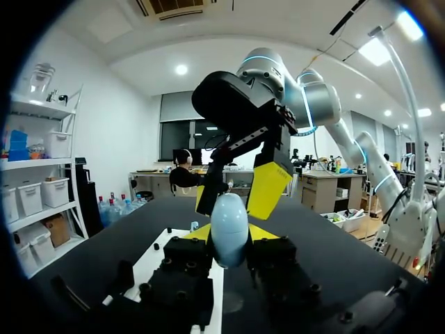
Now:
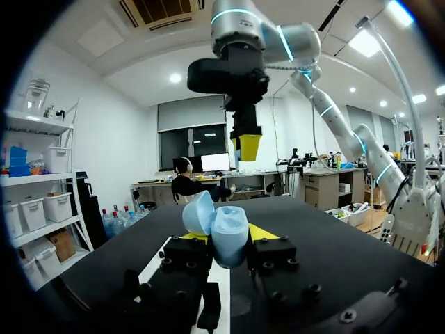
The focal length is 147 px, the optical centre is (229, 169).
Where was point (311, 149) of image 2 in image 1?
[312, 151]
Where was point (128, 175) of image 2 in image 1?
[127, 163]
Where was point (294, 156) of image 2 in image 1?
[294, 156]
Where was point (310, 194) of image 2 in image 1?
[307, 196]
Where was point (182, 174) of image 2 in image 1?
[181, 165]
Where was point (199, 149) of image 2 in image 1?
[199, 142]
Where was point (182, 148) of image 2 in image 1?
[183, 140]
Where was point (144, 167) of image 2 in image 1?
[144, 156]
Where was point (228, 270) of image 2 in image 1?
[225, 268]
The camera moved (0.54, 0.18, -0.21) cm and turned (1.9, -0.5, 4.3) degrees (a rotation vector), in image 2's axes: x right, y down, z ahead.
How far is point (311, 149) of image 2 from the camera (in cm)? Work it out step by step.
In image 1: (312, 151)
Lens distortion: too large to triangulate
Depth: about 273.0 cm
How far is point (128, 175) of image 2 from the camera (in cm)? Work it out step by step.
In image 1: (127, 163)
Lens distortion: too large to triangulate
Depth: about 225.6 cm
